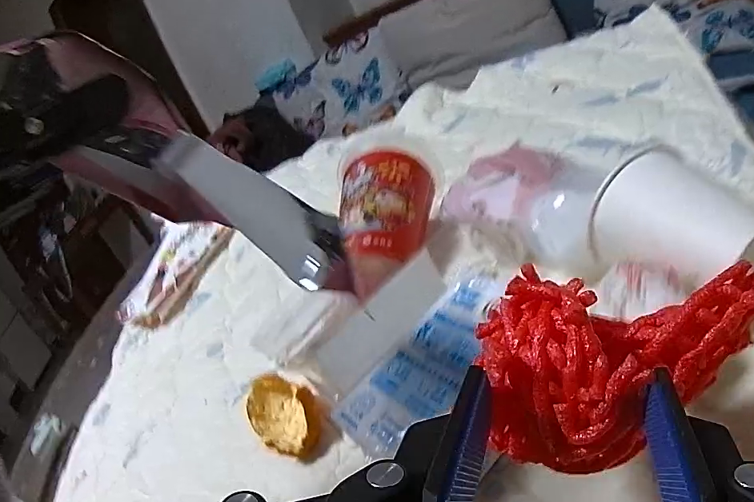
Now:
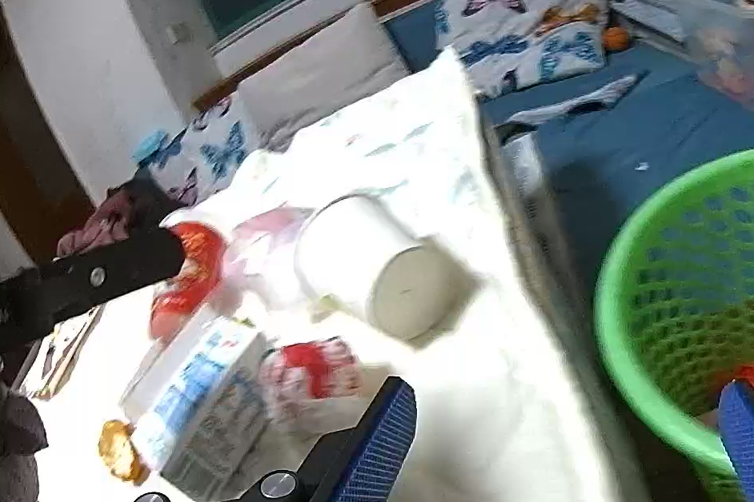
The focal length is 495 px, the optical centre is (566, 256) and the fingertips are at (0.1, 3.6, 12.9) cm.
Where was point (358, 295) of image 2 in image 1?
[705, 264]
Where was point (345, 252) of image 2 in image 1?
[661, 212]
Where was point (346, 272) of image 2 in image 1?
[663, 236]
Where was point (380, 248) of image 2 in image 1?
[716, 214]
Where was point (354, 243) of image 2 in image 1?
[671, 202]
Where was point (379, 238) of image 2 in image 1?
[710, 202]
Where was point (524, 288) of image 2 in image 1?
out of view
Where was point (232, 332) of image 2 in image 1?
[490, 290]
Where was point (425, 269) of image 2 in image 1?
out of view
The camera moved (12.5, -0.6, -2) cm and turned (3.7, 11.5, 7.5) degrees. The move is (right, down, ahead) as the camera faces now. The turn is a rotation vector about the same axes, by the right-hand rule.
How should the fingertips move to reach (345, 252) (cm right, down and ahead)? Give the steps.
Same point in image 1: (661, 212)
Lens distortion: too large to triangulate
Estimated depth ~ 24.7 cm
Right of the camera ~ -11.9 cm
Down from the camera ~ -0.2 cm
Offset = (right, down, depth) - fingertips = (-11.9, -0.2, 24.7) - (0.1, 3.6, 12.9) = (-12.0, -3.8, 11.8) cm
Between the fingers? no
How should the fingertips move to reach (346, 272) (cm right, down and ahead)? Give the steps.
Same point in image 1: (663, 236)
Lens distortion: too large to triangulate
Estimated depth ~ 24.2 cm
Right of the camera ~ -11.6 cm
Down from the camera ~ 0.9 cm
Offset = (right, down, depth) - fingertips = (-11.6, 0.9, 24.2) - (0.1, 3.6, 12.9) = (-11.7, -2.7, 11.3) cm
Between the fingers? no
